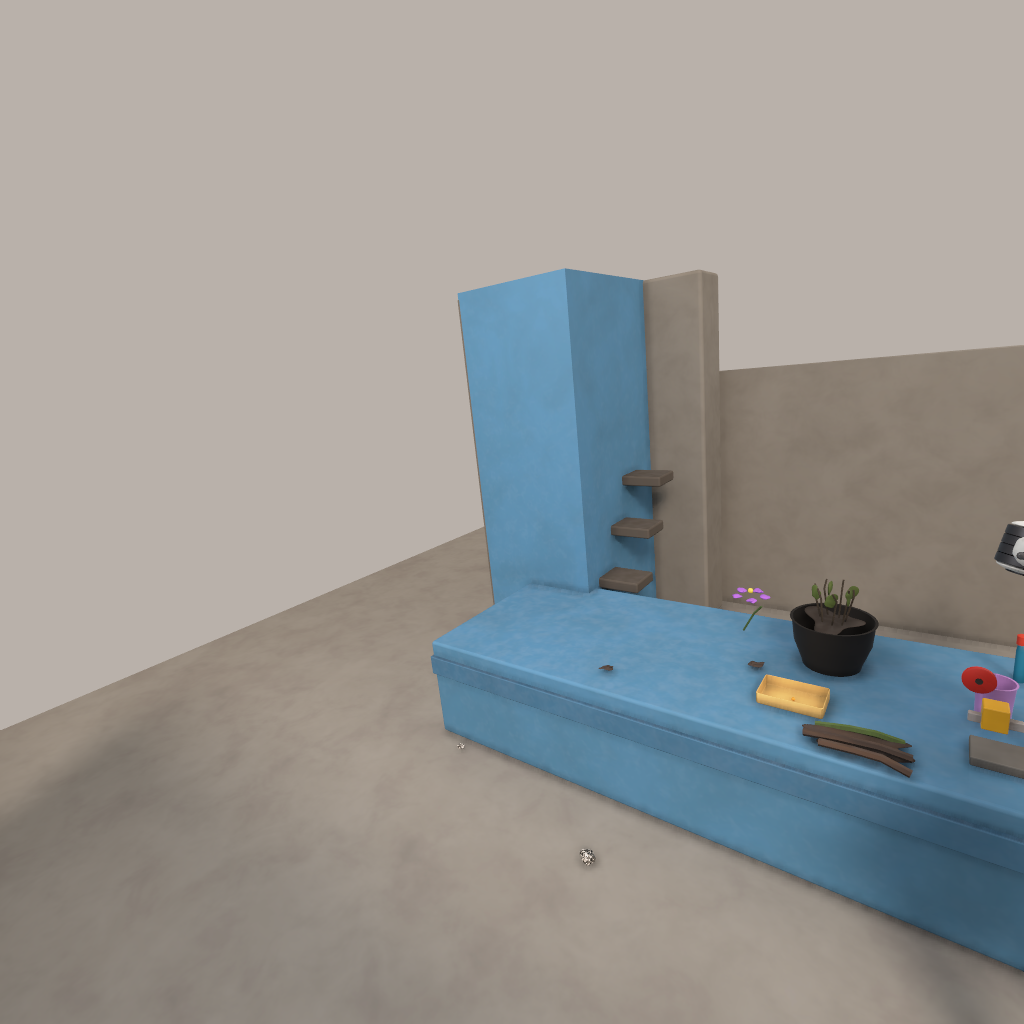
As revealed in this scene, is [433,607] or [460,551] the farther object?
[460,551]

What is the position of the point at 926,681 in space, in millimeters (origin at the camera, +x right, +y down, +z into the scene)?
(1263, 516, 1704)

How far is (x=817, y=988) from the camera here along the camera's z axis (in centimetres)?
130.1

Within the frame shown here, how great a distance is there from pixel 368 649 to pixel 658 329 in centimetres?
237.4

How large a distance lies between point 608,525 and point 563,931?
1.667 metres

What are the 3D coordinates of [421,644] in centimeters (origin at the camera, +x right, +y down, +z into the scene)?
(-52.2, 76.4, 322.8)

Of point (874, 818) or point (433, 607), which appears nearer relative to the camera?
point (874, 818)

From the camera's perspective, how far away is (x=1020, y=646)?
1630mm

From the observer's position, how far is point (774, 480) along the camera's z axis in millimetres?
3031

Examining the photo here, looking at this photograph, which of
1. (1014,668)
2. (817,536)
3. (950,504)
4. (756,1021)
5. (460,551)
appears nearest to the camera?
(756,1021)

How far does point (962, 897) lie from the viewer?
4.344 ft

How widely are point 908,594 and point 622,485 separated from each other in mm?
1517

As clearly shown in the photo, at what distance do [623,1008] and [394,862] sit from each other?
786 millimetres

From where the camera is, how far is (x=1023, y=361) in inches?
91.51

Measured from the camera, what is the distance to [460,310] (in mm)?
2670

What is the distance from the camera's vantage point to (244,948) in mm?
1541

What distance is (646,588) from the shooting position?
124.14 inches

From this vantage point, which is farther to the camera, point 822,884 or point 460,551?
point 460,551

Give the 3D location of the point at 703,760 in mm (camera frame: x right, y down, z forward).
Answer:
(563, 730, 1644)

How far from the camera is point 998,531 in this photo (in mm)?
2512

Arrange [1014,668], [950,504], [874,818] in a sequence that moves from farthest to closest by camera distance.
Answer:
[950,504]
[1014,668]
[874,818]

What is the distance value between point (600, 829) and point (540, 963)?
0.461 m

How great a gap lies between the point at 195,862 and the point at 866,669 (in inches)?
89.82
